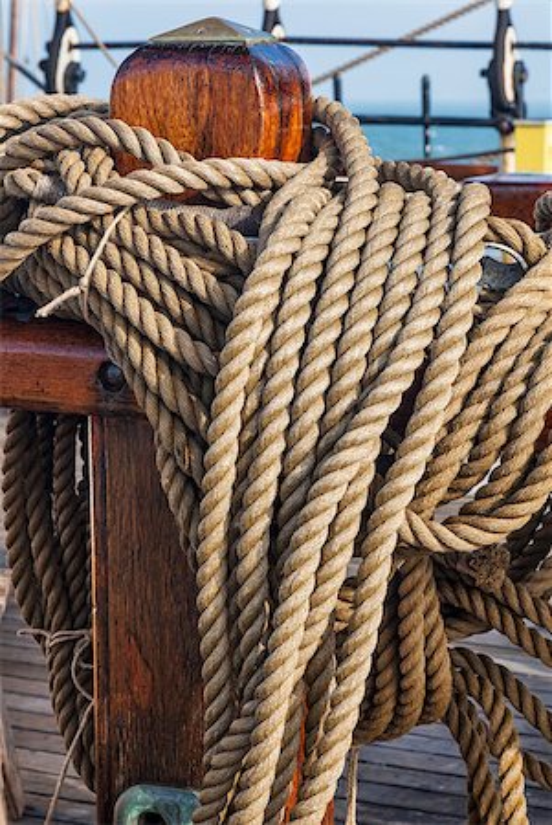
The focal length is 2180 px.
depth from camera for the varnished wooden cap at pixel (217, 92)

The camera is 1.983 metres from the varnished wooden cap at pixel (217, 92).

